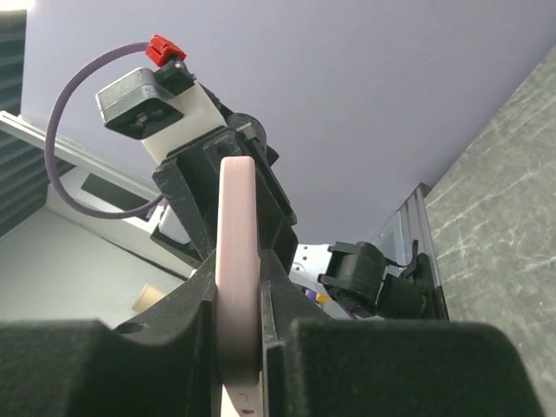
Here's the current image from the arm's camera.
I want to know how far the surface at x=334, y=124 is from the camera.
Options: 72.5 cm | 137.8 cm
72.5 cm
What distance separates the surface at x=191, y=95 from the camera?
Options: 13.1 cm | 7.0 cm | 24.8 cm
24.8 cm
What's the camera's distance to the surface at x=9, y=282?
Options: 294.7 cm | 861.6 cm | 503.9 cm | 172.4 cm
294.7 cm
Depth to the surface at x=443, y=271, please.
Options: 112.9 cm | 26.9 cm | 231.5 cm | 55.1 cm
55.1 cm
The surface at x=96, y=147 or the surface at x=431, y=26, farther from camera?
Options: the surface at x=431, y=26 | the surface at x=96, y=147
the surface at x=96, y=147
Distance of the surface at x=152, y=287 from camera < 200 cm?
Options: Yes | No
No
